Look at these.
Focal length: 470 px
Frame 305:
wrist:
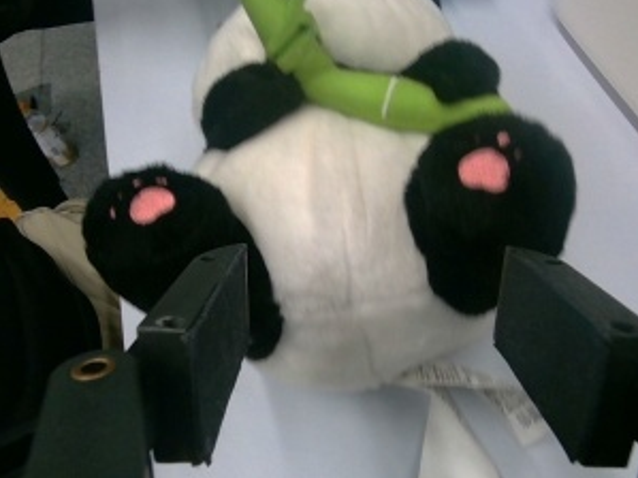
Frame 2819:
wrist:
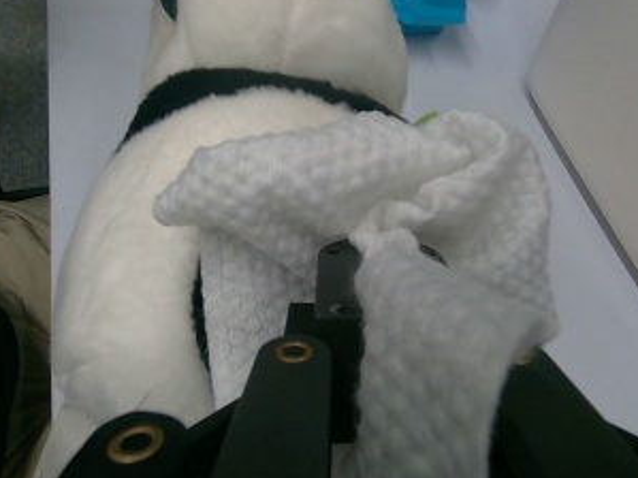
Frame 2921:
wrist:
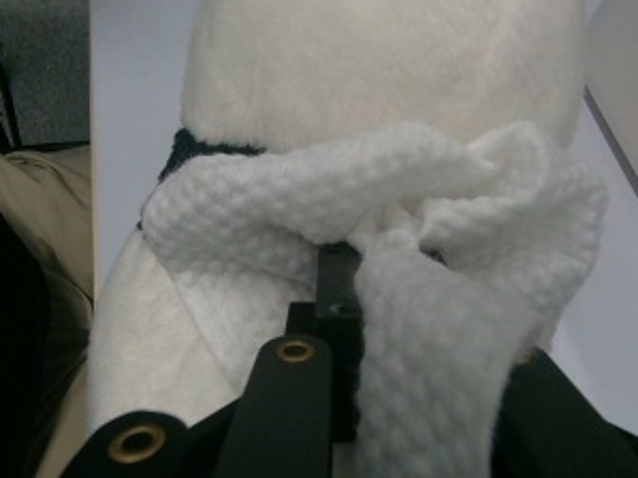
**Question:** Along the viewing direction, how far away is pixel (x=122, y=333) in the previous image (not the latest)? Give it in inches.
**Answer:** 4.5 in.

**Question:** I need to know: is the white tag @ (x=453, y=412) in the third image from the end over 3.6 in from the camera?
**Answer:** Yes.

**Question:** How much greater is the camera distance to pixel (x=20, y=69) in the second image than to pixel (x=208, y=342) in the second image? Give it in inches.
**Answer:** 45.8 in.

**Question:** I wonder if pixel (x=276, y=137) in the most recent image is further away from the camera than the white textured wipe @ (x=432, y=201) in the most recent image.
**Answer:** Yes.

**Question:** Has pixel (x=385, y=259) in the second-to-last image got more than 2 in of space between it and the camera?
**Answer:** Yes.

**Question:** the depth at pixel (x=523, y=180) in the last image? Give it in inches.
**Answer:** 4.0 in.

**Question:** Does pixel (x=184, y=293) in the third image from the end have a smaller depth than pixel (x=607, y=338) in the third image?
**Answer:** Yes.

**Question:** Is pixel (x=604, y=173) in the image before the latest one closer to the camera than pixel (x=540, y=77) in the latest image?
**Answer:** No.

